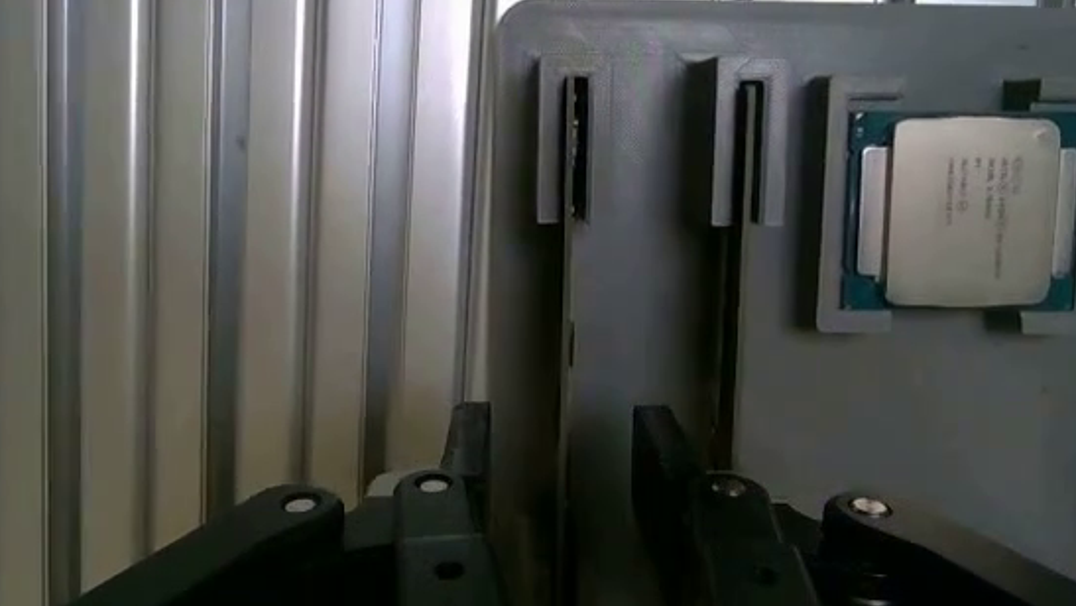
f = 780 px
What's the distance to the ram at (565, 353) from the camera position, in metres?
0.180 metres.

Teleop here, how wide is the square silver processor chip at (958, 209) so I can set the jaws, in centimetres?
3.8 centimetres.

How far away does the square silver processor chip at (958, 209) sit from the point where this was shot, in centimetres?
16.8 centimetres.

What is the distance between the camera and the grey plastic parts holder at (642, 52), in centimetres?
17.8 centimetres.

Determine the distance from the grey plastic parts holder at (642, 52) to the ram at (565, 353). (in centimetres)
7.2 centimetres.

